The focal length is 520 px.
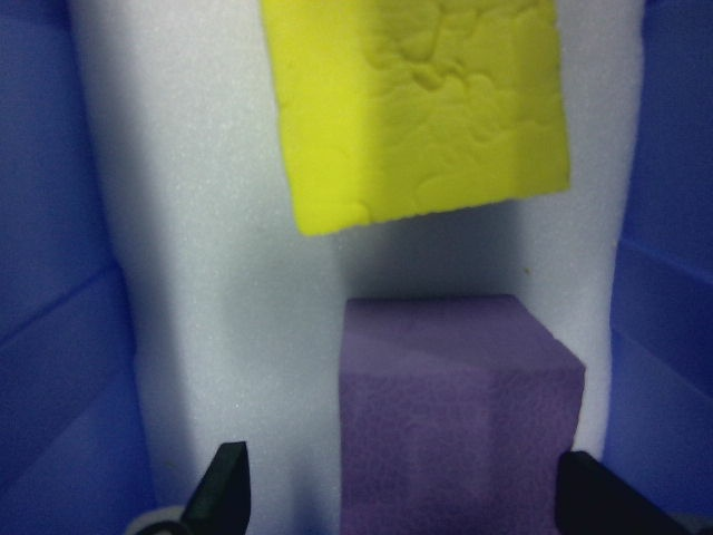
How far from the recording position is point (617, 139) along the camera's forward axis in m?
0.175

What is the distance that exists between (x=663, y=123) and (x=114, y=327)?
0.639ft

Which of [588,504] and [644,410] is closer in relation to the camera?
[588,504]

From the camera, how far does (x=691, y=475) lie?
0.151 metres

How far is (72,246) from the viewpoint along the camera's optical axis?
16.5 cm

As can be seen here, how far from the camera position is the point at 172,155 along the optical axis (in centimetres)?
17.6

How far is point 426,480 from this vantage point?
0.454 feet

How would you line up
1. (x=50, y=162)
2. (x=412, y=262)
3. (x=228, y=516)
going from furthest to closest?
(x=412, y=262) → (x=50, y=162) → (x=228, y=516)

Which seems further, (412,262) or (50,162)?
(412,262)

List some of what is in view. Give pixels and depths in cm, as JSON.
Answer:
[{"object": "purple block", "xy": [457, 417], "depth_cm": 13.3}]

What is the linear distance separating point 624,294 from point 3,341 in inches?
7.52

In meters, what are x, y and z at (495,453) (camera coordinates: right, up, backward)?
(0.035, -0.049, -0.136)

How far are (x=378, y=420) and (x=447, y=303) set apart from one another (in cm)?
6.5

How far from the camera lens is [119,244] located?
7.25 inches

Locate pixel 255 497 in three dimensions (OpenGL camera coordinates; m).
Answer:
(-0.044, -0.095, -0.212)

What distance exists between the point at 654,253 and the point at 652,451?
6.6 cm

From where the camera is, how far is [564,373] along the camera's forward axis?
0.130 metres

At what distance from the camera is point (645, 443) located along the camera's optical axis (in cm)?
17.4
